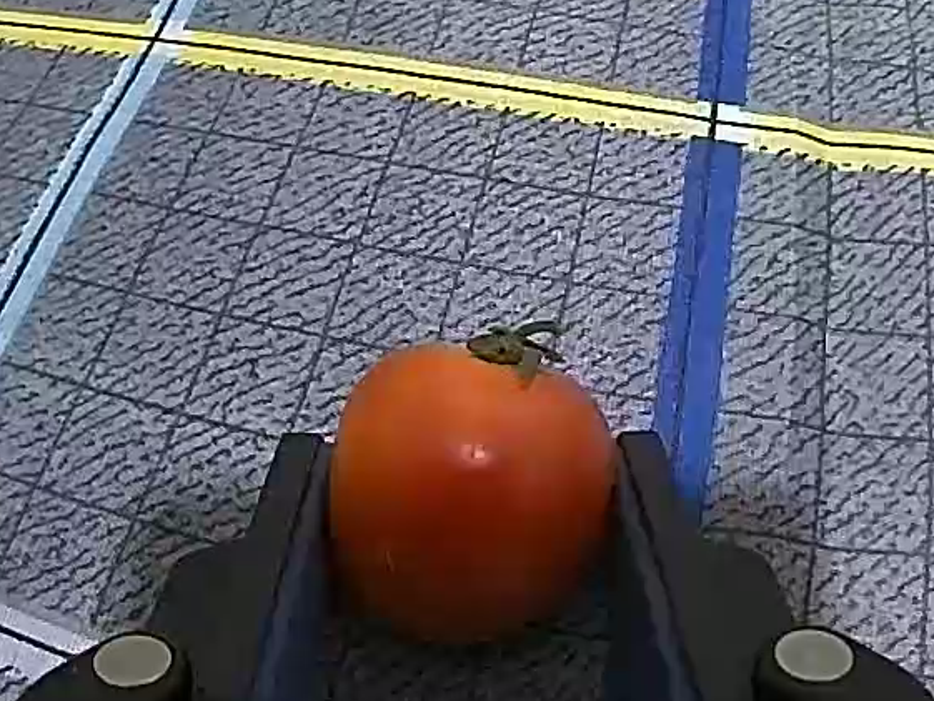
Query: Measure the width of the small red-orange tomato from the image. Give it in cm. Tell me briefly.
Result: The width across the small red-orange tomato works out to 3.1 centimetres.
